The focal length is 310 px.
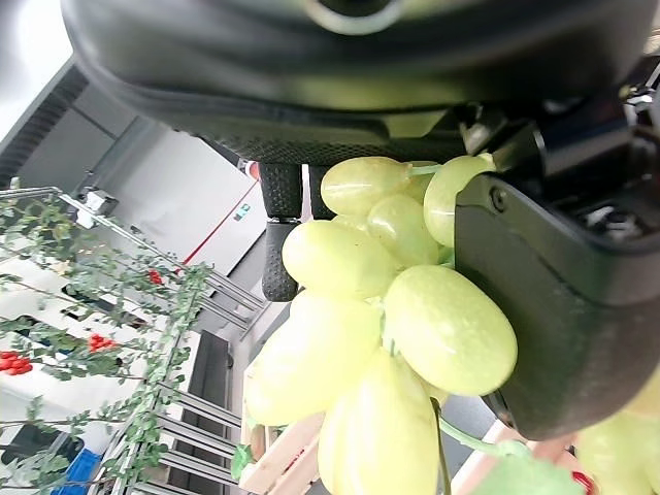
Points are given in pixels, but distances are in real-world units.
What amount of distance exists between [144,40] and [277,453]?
0.735 m

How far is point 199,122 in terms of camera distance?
0.061m

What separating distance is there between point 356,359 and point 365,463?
23mm

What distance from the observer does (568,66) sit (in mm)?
52

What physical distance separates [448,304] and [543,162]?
1.31 inches

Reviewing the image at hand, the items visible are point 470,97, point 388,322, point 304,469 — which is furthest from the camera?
point 304,469

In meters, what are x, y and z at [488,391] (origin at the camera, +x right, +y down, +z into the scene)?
(0.031, 0.030, 0.071)

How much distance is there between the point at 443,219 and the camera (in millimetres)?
83

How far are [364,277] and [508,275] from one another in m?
0.034

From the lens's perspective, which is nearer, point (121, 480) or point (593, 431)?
point (593, 431)

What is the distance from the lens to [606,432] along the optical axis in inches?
3.74

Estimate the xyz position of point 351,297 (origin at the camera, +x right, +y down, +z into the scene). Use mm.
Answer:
(1, 11, 85)

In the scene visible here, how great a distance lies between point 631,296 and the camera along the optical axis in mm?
54

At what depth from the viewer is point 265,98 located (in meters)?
0.056

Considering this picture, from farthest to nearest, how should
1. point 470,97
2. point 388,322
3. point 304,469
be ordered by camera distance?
point 304,469 → point 388,322 → point 470,97

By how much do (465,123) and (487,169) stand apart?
15 mm

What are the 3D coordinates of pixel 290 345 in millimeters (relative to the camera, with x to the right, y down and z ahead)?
(-15, 24, 84)

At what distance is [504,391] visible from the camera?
3.32 inches

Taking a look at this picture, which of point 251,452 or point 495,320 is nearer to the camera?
point 495,320

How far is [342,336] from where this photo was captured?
8.1 centimetres

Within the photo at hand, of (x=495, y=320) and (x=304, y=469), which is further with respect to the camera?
(x=304, y=469)

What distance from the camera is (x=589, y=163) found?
0.060 metres

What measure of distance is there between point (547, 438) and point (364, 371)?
5.0 centimetres
